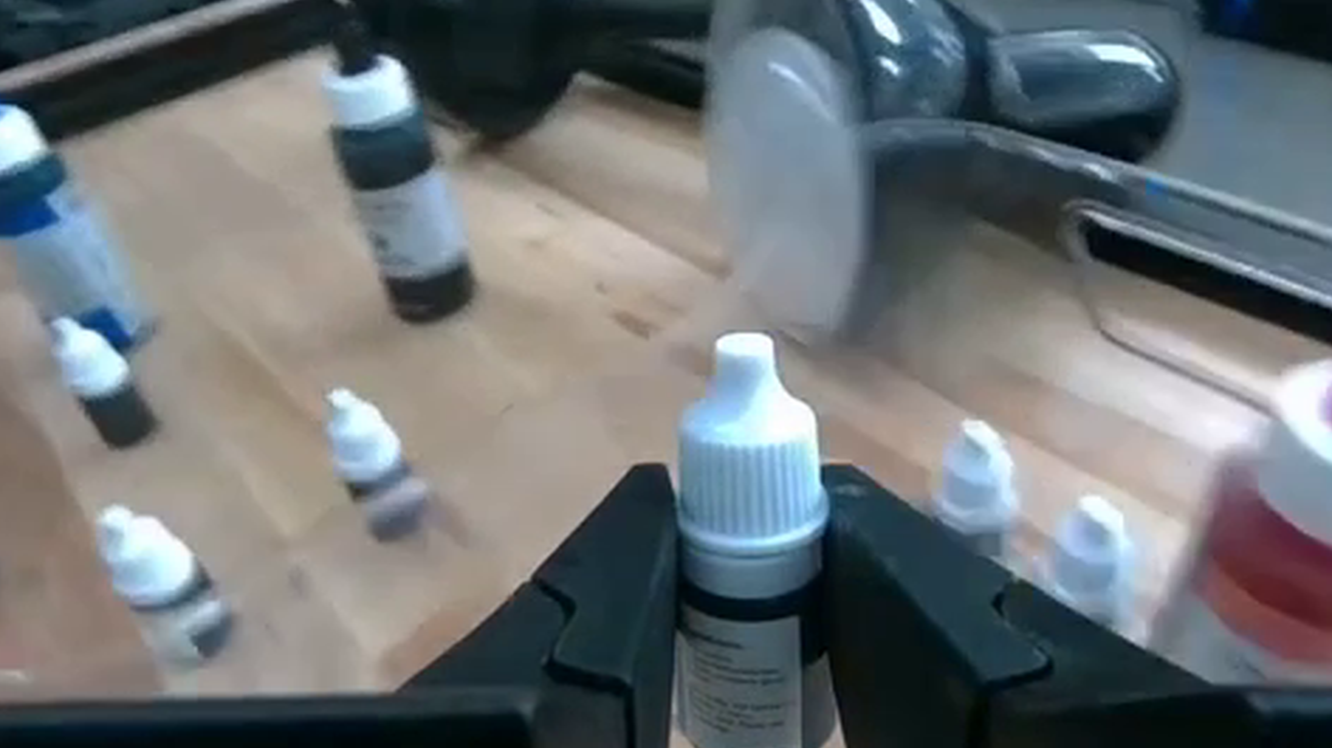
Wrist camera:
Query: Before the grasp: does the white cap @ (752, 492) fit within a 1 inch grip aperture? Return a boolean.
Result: True
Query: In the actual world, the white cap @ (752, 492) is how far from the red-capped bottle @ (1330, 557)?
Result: 4.5 inches
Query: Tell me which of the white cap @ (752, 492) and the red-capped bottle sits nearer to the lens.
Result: The white cap
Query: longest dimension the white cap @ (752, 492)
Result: 0.9 inches
